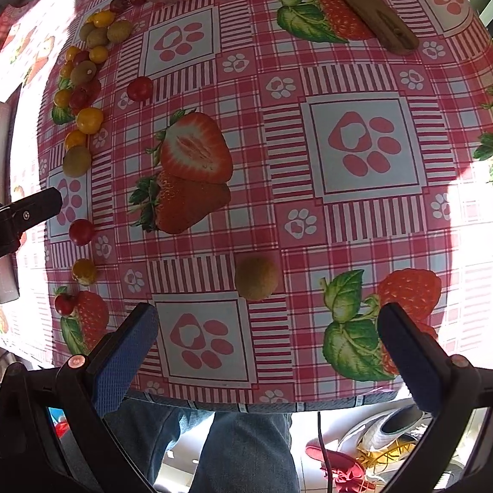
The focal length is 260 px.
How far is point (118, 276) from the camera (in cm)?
18.1
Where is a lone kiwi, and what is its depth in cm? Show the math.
Position in the image: (257, 279)
Edge pixels: (256, 255), (256, 300)
Apparent size = 300 - 255 = 45 px
Physical size ≈ 2.6 cm
Distance = focal length * physical size / apparent size = 260 * 2.6 / 45 = 15.0 cm
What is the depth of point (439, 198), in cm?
14.5
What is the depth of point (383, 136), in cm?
15.2
